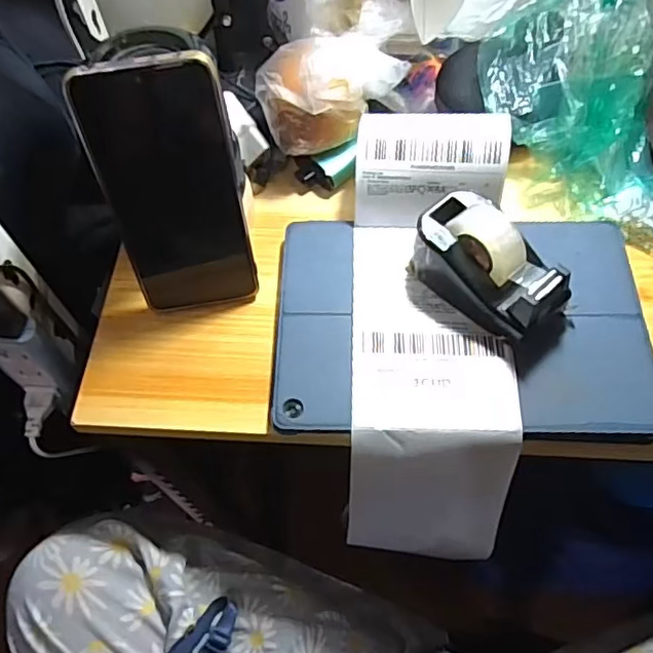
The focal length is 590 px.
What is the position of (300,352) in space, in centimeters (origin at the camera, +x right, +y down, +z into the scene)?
(-1.7, 1.7, 38.1)

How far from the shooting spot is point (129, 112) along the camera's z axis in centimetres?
73.6

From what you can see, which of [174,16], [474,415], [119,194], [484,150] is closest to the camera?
[474,415]

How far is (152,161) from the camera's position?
778 mm

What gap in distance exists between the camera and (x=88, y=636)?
15.08 inches

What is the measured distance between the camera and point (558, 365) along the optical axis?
14.70 inches

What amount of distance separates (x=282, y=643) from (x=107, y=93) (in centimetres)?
62.6

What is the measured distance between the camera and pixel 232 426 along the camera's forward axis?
37.1 centimetres

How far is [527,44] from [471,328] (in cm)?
23.3

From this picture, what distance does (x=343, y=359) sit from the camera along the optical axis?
0.375m

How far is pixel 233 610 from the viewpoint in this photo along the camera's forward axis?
0.412m

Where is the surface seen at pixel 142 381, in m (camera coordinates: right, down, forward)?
(-0.121, 0.036, 0.388)

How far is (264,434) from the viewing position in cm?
37.0

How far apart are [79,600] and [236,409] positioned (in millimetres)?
166

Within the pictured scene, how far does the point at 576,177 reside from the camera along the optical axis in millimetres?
445

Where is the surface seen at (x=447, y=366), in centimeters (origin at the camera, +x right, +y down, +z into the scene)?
(7.6, 2.5, 37.2)

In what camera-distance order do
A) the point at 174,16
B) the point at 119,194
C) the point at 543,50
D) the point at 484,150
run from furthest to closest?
the point at 119,194, the point at 174,16, the point at 543,50, the point at 484,150

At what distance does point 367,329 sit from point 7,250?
235mm

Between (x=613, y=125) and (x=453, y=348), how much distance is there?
0.214m

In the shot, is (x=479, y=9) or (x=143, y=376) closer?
(x=143, y=376)

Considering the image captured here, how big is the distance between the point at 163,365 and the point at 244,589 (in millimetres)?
178

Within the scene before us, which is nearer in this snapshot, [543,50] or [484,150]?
[484,150]

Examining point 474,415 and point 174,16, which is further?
point 174,16
